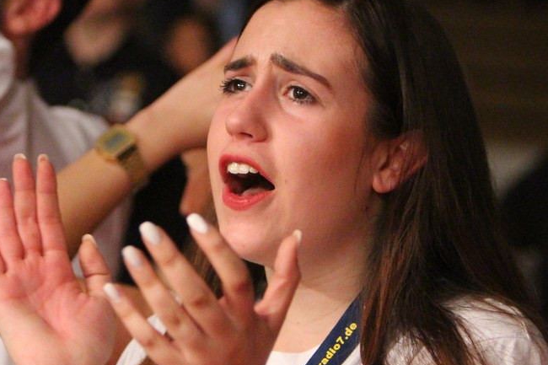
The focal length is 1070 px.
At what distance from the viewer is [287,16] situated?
1775 mm

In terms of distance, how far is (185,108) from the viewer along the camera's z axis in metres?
2.09

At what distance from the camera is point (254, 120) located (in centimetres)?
166

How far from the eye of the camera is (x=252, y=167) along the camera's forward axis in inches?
65.2

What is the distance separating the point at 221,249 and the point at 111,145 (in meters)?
0.85

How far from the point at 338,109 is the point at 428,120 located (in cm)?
17

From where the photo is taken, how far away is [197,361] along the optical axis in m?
1.25

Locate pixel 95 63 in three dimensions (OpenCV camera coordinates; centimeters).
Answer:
(-66, -44, 393)

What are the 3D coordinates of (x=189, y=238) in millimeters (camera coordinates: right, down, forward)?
(-175, 117, 2203)

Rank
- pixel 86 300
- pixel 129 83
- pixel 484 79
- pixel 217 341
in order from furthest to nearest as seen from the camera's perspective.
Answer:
pixel 484 79
pixel 129 83
pixel 86 300
pixel 217 341

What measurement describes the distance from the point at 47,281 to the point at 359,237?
0.52 metres

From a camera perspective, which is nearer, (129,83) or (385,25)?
(385,25)

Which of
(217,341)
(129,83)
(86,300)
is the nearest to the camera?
(217,341)

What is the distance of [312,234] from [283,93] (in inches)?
9.1

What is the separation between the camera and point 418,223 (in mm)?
1752

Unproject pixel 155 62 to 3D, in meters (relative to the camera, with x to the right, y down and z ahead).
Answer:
(-0.44, -0.45, 3.97)

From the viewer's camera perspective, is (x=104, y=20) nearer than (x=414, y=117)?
No

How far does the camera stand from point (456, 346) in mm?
1568

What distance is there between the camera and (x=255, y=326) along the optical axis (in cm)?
129

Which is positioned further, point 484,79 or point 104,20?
point 484,79

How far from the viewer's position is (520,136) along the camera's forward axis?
7582 millimetres

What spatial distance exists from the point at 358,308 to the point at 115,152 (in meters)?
0.60

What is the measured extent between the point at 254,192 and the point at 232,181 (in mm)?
40
